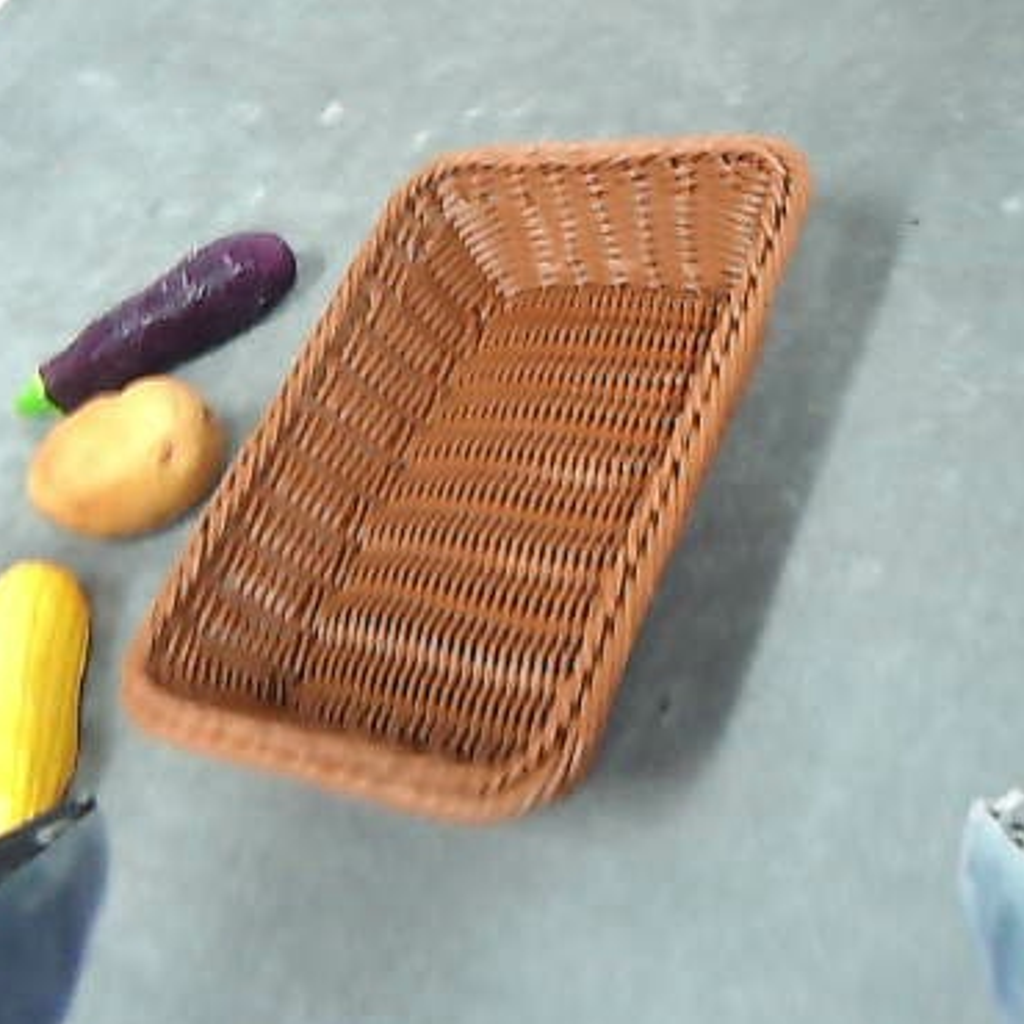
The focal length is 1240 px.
Q: After spinning the image a half circle, would the purple eggplant lie left or right of centre?
A: right
Q: Reading the picture downward from its upper edge, which comes last, the yellow corn or the tan potato?
A: the yellow corn
